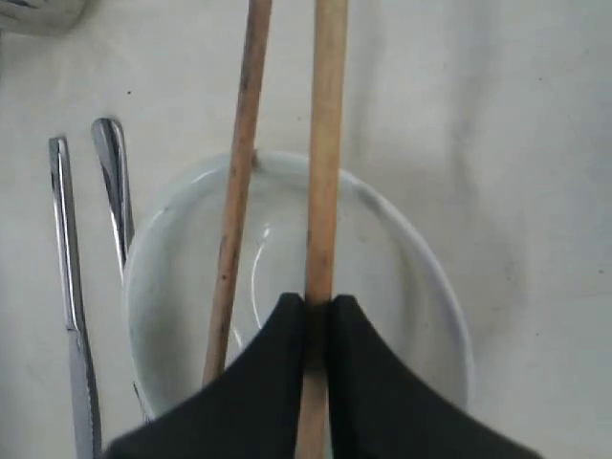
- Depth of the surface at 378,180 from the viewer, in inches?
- 7.2 in
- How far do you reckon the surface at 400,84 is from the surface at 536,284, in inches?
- 3.4 in
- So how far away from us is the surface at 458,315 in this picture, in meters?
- 0.176 m
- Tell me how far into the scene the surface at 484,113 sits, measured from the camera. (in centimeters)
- 16.3 cm
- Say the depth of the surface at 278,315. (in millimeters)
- 103 mm
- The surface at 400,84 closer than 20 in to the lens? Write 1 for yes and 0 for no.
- 1
